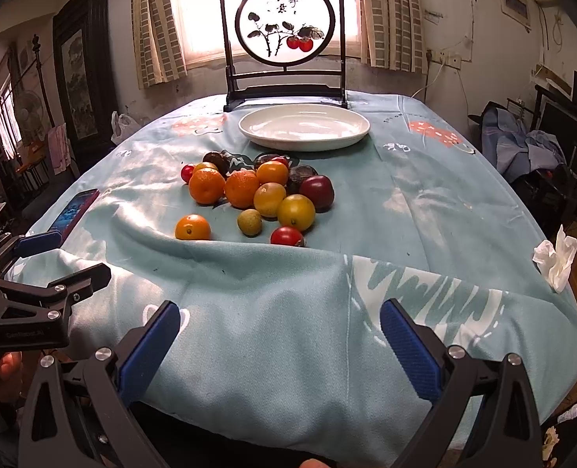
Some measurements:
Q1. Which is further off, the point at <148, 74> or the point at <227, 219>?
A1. The point at <148, 74>

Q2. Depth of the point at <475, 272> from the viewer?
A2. 18.8 centimetres

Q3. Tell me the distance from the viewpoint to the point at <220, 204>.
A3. 29.4 centimetres

